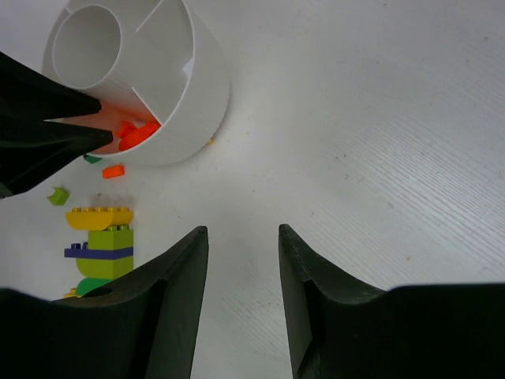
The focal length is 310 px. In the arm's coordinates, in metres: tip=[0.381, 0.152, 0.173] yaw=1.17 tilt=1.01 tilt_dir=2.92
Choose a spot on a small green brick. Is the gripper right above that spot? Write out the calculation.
Small green brick: pixel (118, 237)
Going straight down, the gripper lands at: (292, 229)
Error right in the image ≈ -0.176 m
Error up in the image ≈ -0.006 m
Image right, in the arm's axes = (cos(yaw), sin(yaw)) = (cos(1.17), sin(1.17)) = (0.390, 0.921)
Image up, in the arm's axes = (-sin(yaw), cos(yaw)) = (-0.921, 0.390)
Move = error right · image right + error up · image up = -0.176 · (0.390, 0.921) + (-0.006) · (-0.921, 0.390) = (-0.063, -0.164) m
New position = tip + move = (0.381, 0.152) + (-0.063, -0.164) = (0.318, -0.012) m
Distance to move = √((-0.063)² + (-0.164)²) = 0.176 m
Lined up (within 0.02 m)? 0.176 ≥ 0.02, so no
